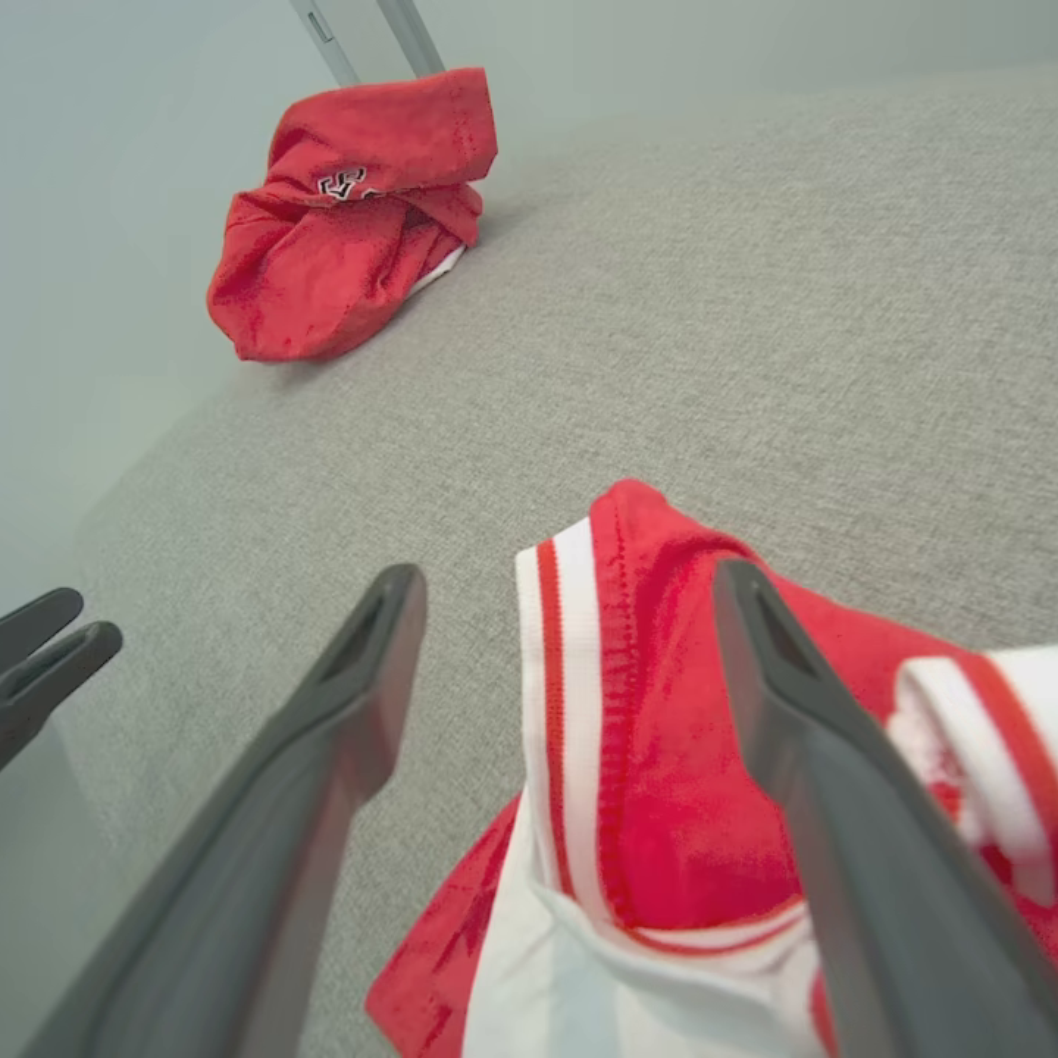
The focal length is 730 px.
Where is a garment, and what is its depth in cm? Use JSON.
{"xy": [350, 229], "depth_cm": 36.4}
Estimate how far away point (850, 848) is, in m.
0.068
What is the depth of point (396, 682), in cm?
9.2
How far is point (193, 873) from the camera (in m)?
0.063
